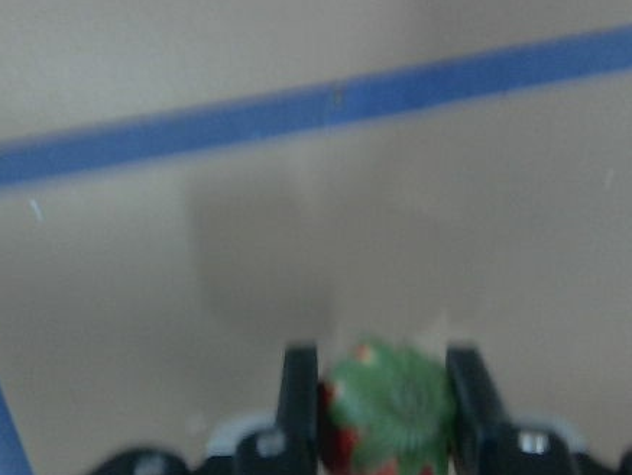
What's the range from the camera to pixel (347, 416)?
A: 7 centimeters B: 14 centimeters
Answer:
B
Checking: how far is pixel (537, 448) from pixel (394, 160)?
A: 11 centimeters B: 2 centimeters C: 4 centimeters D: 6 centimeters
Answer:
D
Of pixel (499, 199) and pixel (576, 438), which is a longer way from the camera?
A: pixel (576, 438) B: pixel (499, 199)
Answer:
B
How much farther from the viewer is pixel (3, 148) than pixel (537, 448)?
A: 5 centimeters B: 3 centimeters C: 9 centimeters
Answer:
B
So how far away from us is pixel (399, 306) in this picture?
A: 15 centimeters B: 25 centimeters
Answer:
A
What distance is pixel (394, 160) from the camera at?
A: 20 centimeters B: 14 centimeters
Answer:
B
